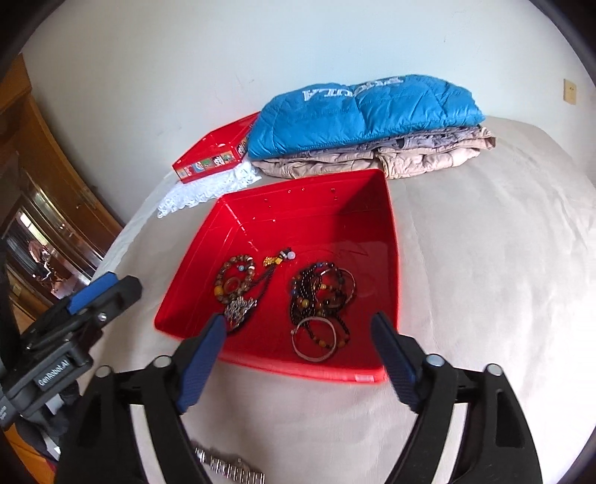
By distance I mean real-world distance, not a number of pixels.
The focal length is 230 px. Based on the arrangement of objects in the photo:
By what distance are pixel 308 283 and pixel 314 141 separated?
0.854ft

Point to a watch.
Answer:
[231,469]

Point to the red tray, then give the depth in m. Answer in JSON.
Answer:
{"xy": [317, 209], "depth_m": 0.329}

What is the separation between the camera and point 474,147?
0.932 ft

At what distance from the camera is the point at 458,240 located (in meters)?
0.229

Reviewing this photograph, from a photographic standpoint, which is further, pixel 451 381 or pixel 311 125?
pixel 311 125

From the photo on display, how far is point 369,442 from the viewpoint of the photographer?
139mm

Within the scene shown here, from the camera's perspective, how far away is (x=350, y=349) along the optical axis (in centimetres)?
20.3

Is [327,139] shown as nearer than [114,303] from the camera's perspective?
No

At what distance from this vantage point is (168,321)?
234 millimetres

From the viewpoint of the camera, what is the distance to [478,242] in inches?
8.51

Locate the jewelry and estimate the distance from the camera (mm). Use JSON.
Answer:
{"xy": [320, 302], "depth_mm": 240}

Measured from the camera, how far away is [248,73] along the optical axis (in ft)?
1.679

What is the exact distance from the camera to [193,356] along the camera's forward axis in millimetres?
75

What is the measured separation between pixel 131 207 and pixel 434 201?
1.547 metres

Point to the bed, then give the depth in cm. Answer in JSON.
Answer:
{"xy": [484, 279], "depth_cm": 18.8}

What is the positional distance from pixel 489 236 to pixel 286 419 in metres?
0.312

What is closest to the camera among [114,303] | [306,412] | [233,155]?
[114,303]

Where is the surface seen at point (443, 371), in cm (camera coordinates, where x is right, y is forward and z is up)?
(5.1, 6.0, -4.1)

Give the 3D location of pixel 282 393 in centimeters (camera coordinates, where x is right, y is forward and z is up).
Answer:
(-1.5, 19.4, -13.7)

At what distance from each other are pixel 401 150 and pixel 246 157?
0.338 metres
